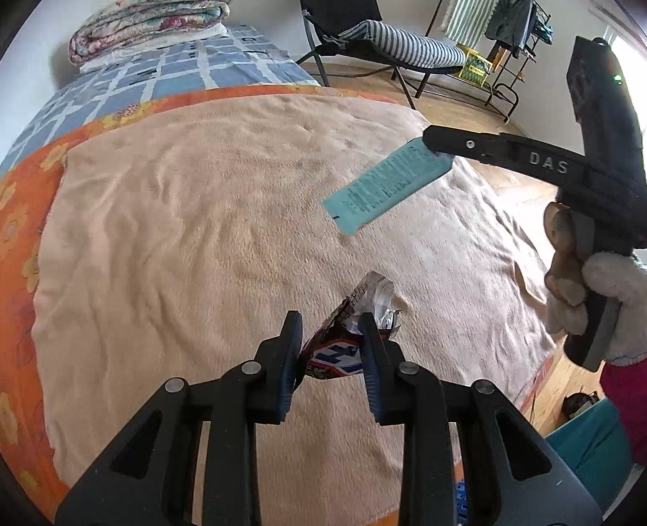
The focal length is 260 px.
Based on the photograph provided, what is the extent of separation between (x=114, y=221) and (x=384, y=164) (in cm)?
24.3

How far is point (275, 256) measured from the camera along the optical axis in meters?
0.205

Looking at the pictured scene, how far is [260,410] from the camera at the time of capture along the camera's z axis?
0.063 metres

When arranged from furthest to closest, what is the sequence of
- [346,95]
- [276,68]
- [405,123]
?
[276,68] → [346,95] → [405,123]

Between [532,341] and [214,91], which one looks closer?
[532,341]

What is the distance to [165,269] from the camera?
0.571ft

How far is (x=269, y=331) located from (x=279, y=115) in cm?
29.3

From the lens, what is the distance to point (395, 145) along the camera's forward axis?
0.337 meters

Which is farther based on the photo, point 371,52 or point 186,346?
point 371,52

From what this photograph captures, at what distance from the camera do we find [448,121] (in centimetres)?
130.3

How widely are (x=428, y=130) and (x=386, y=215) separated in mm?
116

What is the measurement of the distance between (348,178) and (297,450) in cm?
26.1

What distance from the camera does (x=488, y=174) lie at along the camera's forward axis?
41.86 inches

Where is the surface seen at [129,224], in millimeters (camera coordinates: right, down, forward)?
(-178, -34, 182)

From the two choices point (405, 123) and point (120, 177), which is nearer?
point (120, 177)

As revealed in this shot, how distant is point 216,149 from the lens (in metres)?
0.250

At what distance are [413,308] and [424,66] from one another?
1017mm

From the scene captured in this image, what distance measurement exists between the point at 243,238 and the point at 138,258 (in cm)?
9.4

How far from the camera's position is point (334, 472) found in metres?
0.133

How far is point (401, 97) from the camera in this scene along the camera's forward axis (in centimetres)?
130.0

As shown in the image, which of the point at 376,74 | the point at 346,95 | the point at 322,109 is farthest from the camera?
the point at 376,74

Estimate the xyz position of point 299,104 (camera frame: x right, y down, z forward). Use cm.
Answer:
(-3.8, -24.3, 33.9)

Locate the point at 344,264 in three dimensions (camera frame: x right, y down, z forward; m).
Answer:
(0.017, 0.001, 0.216)
